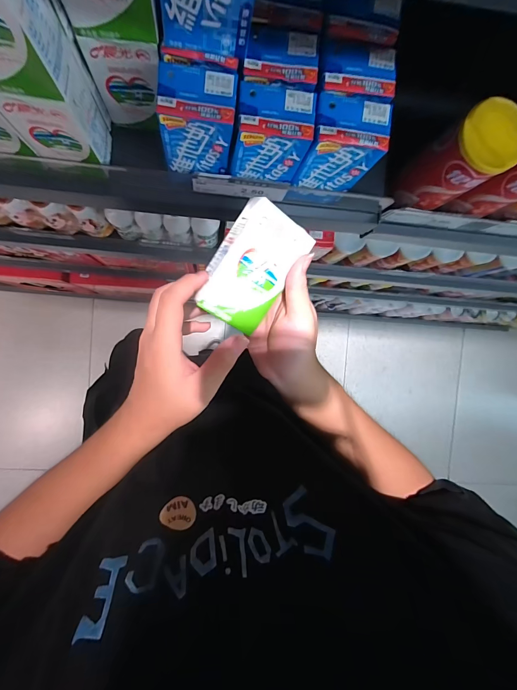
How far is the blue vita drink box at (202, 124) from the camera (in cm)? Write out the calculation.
Endpoints: (195, 65), (195, 173)
True span ≈ 9.9 cm
Span in the image = 173 - 65 = 108 px
Focal length ≈ 310 px
Depth = focal length × true span / span in the image = 310 × 9.9 / 108 = 28.4 cm
